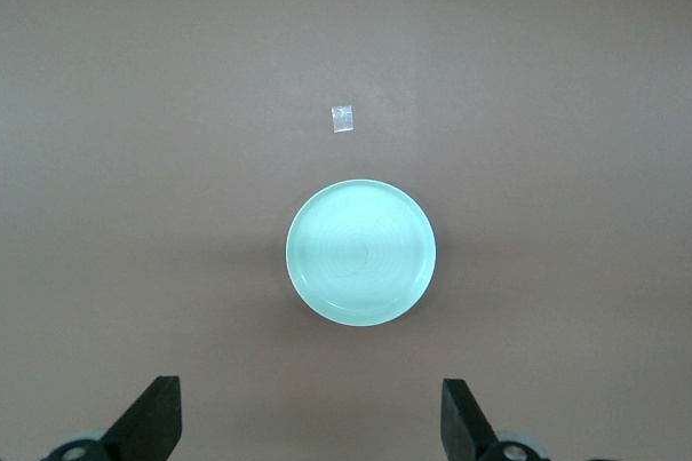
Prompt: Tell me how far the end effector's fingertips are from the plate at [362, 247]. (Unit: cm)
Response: 39.7

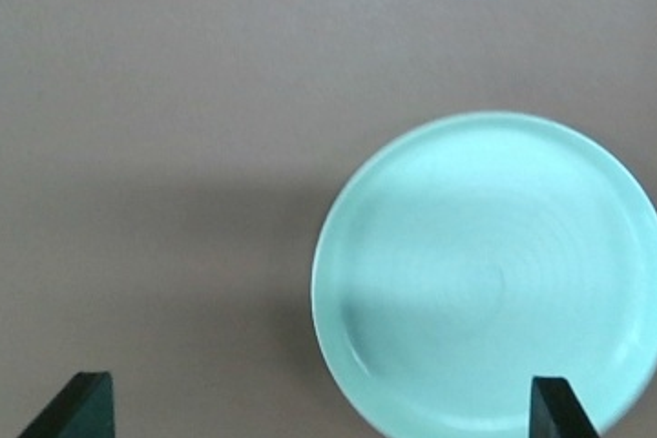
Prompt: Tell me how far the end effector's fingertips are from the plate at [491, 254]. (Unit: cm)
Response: 22.1

